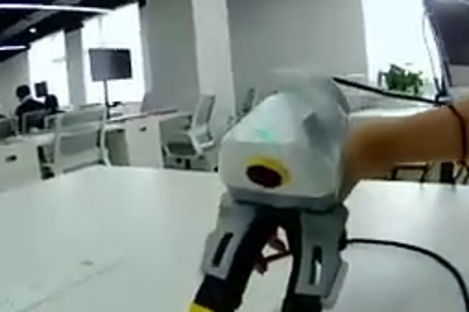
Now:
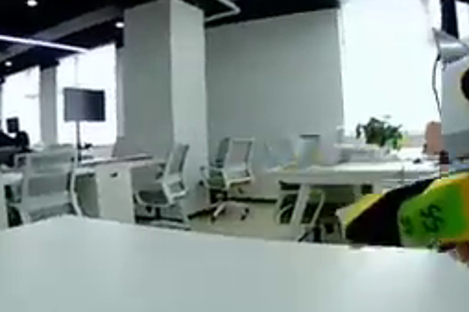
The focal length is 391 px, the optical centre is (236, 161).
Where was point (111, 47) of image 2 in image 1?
[134, 6]
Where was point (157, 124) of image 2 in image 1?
[184, 78]
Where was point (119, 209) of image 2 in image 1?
[148, 161]
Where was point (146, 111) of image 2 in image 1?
[172, 66]
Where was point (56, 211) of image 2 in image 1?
[86, 166]
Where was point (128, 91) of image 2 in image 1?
[153, 48]
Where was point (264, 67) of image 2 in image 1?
[287, 17]
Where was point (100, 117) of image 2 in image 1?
[127, 75]
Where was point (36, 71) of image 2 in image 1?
[60, 35]
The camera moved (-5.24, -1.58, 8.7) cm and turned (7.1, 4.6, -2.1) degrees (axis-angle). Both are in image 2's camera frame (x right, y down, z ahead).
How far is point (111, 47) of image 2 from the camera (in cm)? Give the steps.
Same point in image 1: (134, 6)
Lens distortion: too large to triangulate
Depth: about 583.1 cm
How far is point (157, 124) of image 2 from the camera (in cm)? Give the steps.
Same point in image 1: (184, 78)
Lens distortion: small
Corrected for the turn = (184, 78) rotated by (-7.1, -4.6, 2.1) degrees = (155, 124)
Parallax in x = 155 - 157 = -2 px, too small to triangulate
Depth: about 429.5 cm
